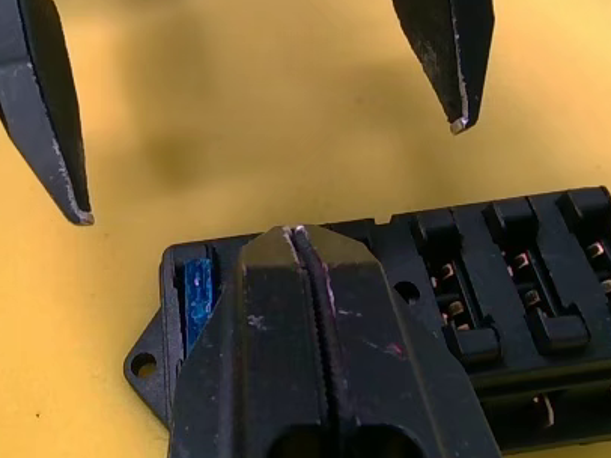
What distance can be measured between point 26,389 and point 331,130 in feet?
0.322

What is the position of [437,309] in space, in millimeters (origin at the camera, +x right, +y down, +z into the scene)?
(26, 16, 122)

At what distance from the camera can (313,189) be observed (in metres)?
0.152

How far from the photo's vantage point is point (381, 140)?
0.159 meters

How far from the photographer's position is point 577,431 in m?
0.122

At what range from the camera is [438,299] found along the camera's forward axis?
124 millimetres

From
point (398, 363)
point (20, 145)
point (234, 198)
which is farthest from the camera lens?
point (234, 198)

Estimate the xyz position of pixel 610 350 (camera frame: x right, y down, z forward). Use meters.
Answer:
(0.057, 0.023, 0.118)

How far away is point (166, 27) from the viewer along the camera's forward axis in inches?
6.82

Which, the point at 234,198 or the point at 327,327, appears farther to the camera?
the point at 234,198

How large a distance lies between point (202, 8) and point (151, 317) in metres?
0.100

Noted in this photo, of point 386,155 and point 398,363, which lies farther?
point 386,155

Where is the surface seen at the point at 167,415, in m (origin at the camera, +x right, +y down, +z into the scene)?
(-0.028, 0.037, 0.117)

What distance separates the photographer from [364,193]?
152 millimetres

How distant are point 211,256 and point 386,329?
0.209 ft

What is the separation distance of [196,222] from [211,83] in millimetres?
45

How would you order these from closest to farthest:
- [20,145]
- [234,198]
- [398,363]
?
[398,363] → [20,145] → [234,198]

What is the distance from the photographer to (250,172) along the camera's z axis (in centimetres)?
15.3

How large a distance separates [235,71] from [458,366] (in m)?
0.122

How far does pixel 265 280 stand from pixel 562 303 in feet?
0.245

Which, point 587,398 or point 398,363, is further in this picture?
point 587,398

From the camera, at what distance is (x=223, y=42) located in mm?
172

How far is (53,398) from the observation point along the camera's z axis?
12.3 centimetres
